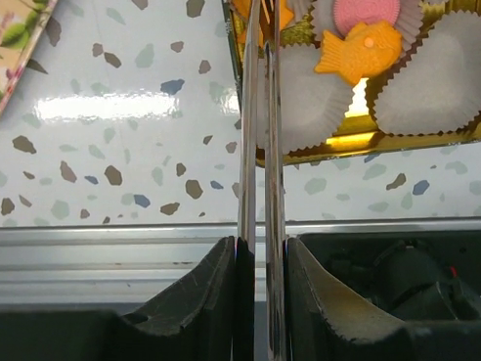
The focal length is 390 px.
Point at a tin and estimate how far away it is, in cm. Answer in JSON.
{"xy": [414, 141], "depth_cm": 28.2}
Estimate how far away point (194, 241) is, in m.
0.363
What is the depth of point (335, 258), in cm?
36.0
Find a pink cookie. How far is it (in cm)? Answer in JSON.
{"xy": [368, 2], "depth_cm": 25.5}
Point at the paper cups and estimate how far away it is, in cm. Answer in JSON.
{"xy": [430, 74], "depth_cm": 28.3}
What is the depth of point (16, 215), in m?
0.356
